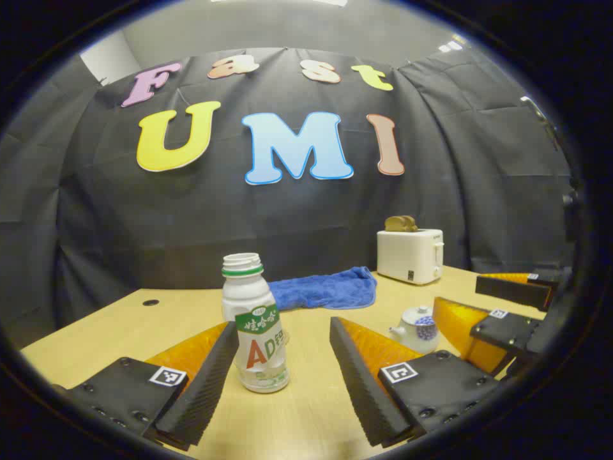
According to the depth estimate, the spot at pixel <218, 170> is 22.5 inches from the camera.
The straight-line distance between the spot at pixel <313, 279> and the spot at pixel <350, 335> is 16.4 inches.
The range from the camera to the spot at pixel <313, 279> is 20.6 inches.
